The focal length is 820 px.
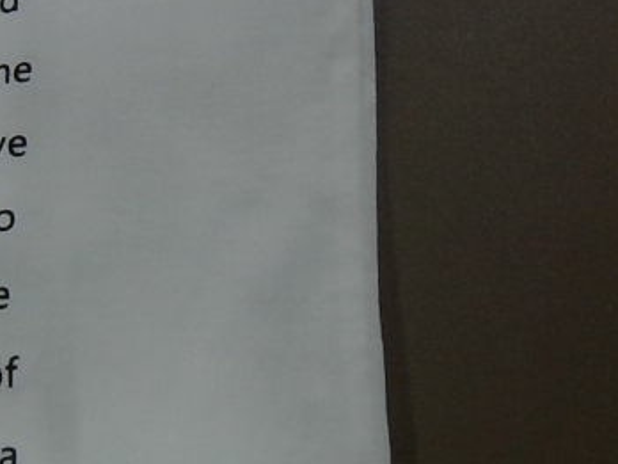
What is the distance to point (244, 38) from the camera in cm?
23.7

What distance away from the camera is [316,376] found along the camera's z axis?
0.219 metres

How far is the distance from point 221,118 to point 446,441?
4.23 inches

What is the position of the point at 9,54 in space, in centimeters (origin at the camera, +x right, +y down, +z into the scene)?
(-9.0, -5.3, 24.3)

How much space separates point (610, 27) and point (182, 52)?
11.7 cm

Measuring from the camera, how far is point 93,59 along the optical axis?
24.0 centimetres

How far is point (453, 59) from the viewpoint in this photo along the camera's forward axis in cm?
23.2

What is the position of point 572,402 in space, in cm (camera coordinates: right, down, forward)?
(6.7, 4.3, 21.2)

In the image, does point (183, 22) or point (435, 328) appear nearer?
point (435, 328)

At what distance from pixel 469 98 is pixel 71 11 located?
0.119m

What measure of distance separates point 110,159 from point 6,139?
0.109 ft

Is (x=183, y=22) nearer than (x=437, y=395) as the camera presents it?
No

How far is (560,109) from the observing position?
8.91 inches

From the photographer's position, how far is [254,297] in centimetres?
22.5

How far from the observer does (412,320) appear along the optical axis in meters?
0.220

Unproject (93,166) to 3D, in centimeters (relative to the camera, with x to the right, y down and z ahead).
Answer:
(-6.2, -1.9, 23.5)

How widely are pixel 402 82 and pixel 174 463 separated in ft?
0.398

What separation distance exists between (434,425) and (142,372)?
3.14 inches

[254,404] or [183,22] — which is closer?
[254,404]

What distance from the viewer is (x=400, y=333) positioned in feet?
0.719

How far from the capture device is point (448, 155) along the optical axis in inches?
8.93
